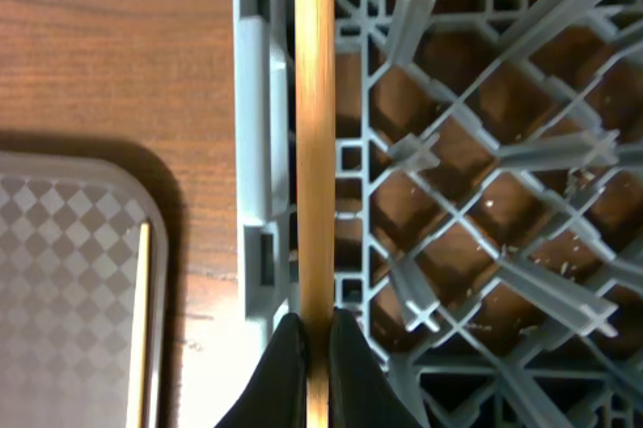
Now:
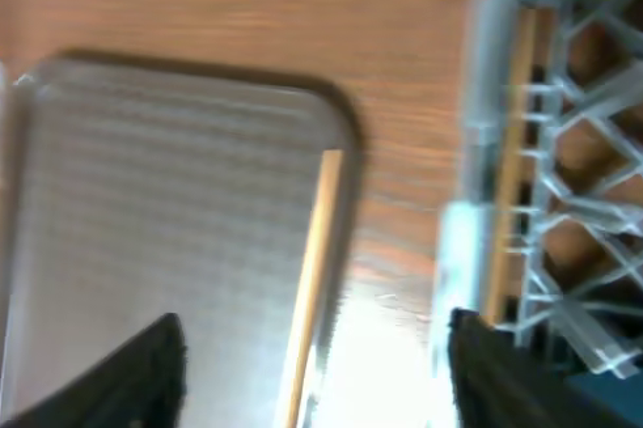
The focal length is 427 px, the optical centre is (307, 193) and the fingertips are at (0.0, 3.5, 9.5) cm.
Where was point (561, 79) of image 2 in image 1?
[370, 130]
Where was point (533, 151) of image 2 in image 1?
[350, 212]
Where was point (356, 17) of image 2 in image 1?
[154, 70]
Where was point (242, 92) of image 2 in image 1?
[36, 165]
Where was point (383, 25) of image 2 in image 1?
[183, 78]
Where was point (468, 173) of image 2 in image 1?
[249, 273]
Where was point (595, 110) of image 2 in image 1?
[406, 164]
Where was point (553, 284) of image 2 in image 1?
[386, 353]
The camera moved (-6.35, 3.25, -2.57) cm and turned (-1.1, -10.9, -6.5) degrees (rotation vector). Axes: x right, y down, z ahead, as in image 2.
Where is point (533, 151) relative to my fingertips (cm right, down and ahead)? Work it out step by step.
Same point in image 1: (350, 212)
Lens distortion: small
Without the rotation = (350, 212) rotated by (1.1, 10.9, 6.5) degrees = (432, 214)
Shift in x = 432 - 533 = -101 px
Pixels from centre = 432 - 307 = 125 px
Depth = (focal length * move right - pixels from centre * move ahead) / shift = (427 * (-6.35) - 125 * (-2.57)) / (-101) = (-2711.45 - (-321.25)) / (-101) = -2390.2 / (-101) = 23.7 cm
Right of the camera: about 12.7 cm
Down from the camera: about -2.4 cm
Offset = (right, down, depth) - fingertips = (12.7, -2.4, 23.7) - (0.0, 3.5, 9.5) = (12.7, -5.9, 14.2) cm
Is that point where the fingertips would close? no
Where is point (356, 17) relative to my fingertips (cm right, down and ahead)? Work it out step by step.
Same point in image 1: (154, 70)
Lens distortion: small
Without the rotation = (154, 70) rotated by (1.1, 10.9, 6.5) degrees = (255, 55)
Shift in x = 255 - 356 = -101 px
Pixels from centre = 255 - 307 = -52 px
Depth = (focal length * move right - pixels from centre * move ahead) / shift = (427 * (-6.35) - (-52) * (-2.57)) / (-101) = (-2711.45 - 133.64) / (-101) = -2845.09 / (-101) = 28.2 cm
Right of the camera = (x - centre x) * depth / focal length = (356 - 307) * 28.2 / 427 = 3.2 cm
Down from the camera = (y - centre y) * depth / focal length = (17 - 193) * 28.2 / 427 = -11.6 cm
Offset = (right, down, depth) - fingertips = (3.2, -11.6, 28.2) - (0.0, 3.5, 9.5) = (3.2, -15.1, 18.7) cm
Is that point where the fingertips would close? no
